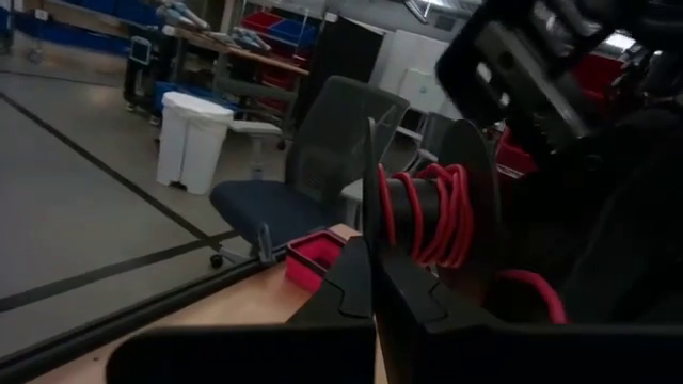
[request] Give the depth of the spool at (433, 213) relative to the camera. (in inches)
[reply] 4.9 in, roughly.
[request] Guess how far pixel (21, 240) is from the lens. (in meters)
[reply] Somewhere near 1.468 m.
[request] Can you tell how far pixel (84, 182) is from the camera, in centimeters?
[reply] Somewhere near 204.6 cm.
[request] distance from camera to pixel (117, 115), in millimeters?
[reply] Somewhere near 3327 mm.
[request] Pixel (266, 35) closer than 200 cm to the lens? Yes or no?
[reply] No
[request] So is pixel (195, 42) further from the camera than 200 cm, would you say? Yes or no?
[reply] Yes
